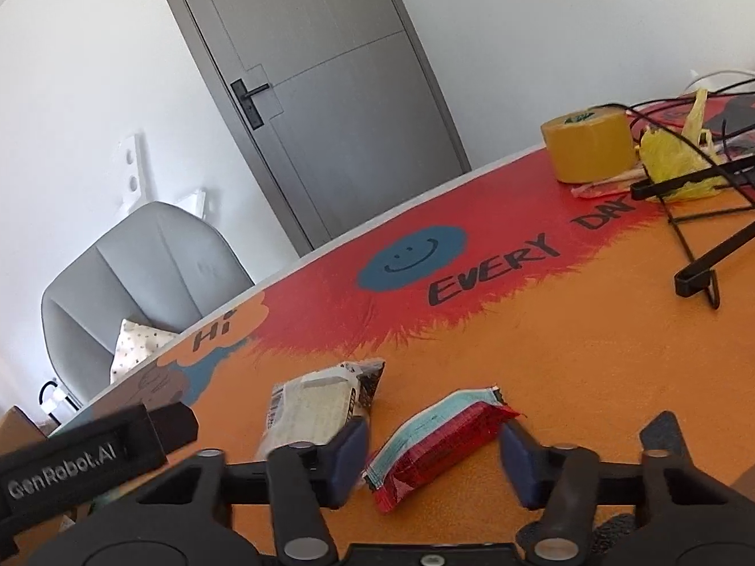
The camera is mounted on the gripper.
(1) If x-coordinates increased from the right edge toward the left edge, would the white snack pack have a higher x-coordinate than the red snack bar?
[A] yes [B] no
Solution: A
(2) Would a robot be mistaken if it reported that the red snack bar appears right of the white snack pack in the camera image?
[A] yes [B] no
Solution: B
